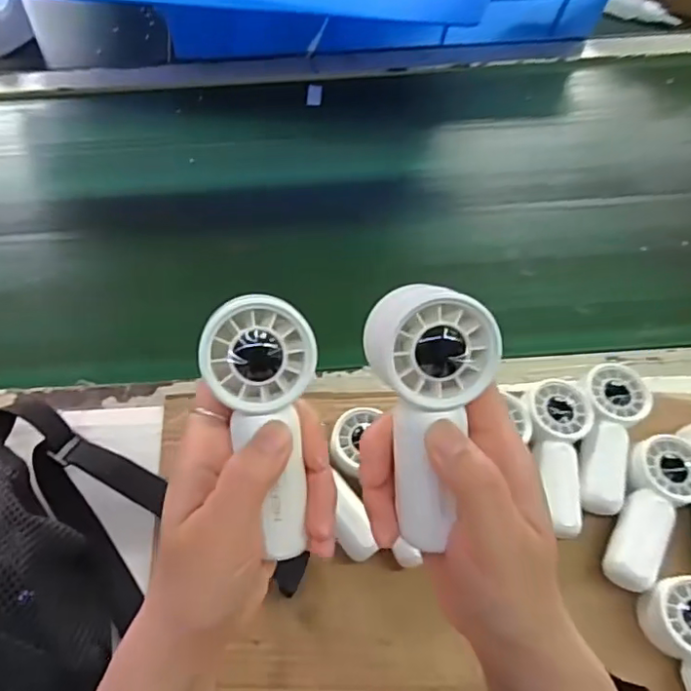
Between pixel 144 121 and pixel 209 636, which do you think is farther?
pixel 144 121

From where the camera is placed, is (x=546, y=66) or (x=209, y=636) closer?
(x=209, y=636)

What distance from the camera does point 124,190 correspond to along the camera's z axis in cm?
61.6

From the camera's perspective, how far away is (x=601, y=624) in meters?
0.430

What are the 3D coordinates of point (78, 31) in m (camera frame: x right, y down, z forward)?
(-0.363, -0.427, 0.717)

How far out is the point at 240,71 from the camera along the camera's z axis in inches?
26.44

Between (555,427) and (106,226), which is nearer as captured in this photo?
(555,427)

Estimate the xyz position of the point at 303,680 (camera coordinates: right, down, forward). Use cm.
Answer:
(-3.1, 21.2, 38.0)

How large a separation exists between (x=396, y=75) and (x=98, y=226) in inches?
15.61

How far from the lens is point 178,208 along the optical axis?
624 millimetres

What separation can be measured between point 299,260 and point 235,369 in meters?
0.408

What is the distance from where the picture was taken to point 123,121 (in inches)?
25.31

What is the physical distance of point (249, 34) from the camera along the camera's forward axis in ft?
2.205

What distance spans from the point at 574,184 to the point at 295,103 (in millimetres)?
319

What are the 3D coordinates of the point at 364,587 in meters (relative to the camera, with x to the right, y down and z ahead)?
(0.008, 0.162, 0.407)

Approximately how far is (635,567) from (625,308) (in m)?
0.234

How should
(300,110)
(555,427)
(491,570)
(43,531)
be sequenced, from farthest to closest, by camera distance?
(300,110)
(555,427)
(43,531)
(491,570)

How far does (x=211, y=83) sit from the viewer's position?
0.664 m

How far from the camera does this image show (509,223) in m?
0.626

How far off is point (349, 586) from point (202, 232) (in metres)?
0.390

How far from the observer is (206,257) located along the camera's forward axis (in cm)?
60.5

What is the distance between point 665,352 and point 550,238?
14.6 centimetres

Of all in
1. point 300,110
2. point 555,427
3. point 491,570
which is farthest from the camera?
point 300,110
